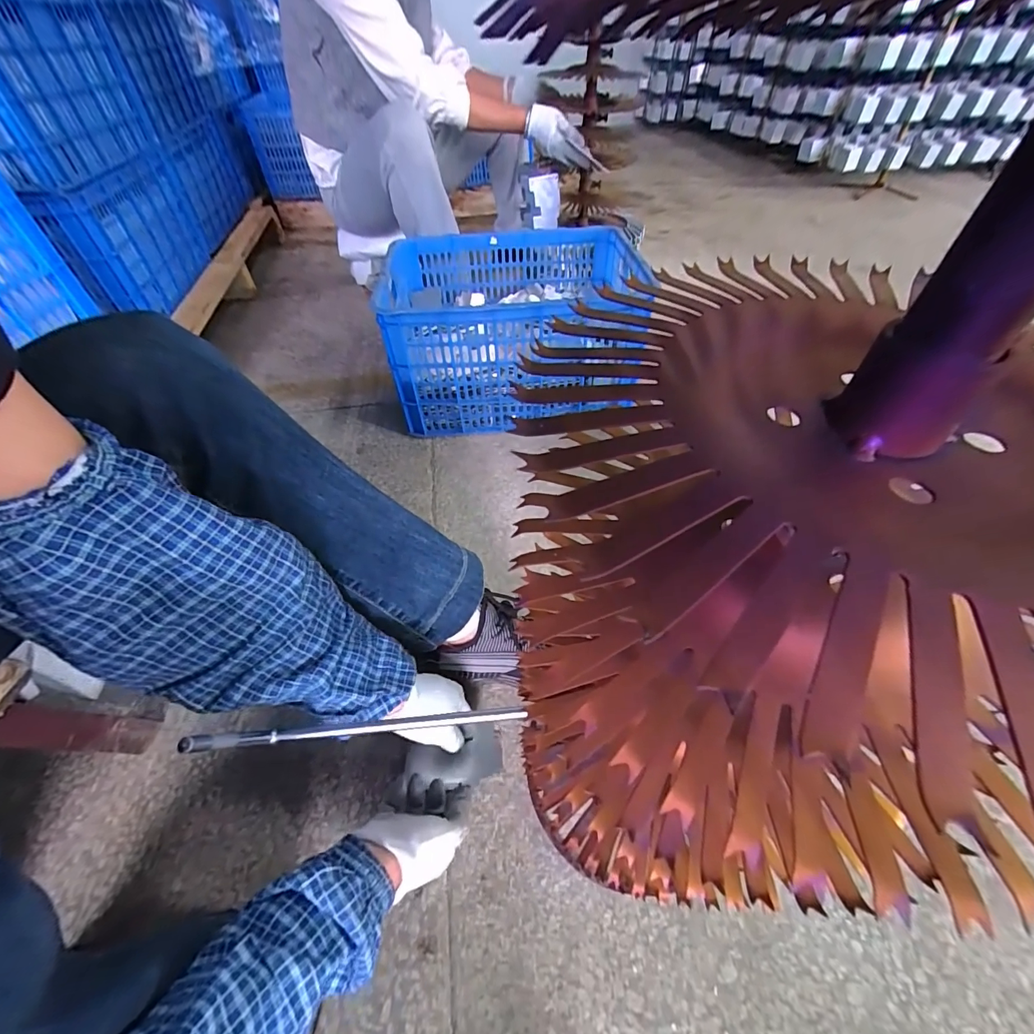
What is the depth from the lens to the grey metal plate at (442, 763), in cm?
54.4
